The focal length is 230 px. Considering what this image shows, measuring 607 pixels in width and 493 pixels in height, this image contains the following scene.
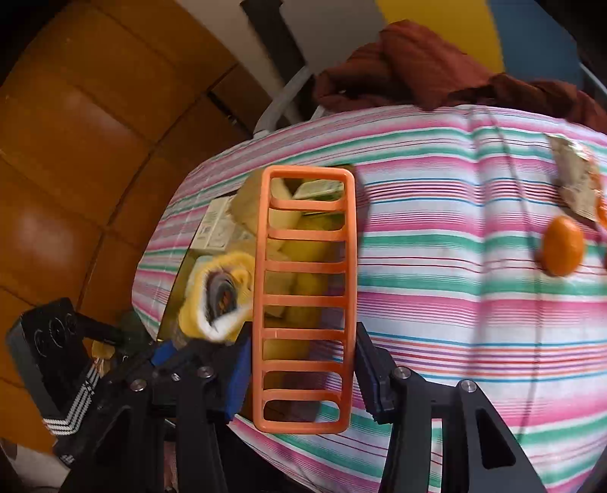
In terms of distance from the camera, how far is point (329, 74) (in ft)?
1.117

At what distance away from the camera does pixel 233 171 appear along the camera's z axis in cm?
50.2

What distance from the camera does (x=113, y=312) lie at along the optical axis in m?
0.648

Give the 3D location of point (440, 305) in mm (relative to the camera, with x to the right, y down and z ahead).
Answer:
(121, 36, 174)

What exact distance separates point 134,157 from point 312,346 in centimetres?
91.6

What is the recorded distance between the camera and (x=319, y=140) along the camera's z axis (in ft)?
1.207

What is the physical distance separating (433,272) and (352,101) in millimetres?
387

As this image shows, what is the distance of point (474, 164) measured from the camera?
20.8cm

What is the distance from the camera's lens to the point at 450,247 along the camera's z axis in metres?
0.187

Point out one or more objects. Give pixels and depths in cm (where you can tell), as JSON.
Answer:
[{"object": "orange rack", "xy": [305, 299]}, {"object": "snack packet", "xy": [574, 182]}, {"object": "worktop", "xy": [436, 265], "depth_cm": 18.9}]

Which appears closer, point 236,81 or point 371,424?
point 371,424

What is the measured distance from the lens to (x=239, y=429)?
221mm

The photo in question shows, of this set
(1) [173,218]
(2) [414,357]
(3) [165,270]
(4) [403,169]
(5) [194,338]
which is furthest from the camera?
(1) [173,218]

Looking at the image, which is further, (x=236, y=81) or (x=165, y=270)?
(x=236, y=81)

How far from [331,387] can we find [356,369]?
0.376 ft

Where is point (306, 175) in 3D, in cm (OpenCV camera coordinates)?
(0.3, -5.1, 12.7)

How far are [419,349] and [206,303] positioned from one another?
0.555ft

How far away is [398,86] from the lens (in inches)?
11.95
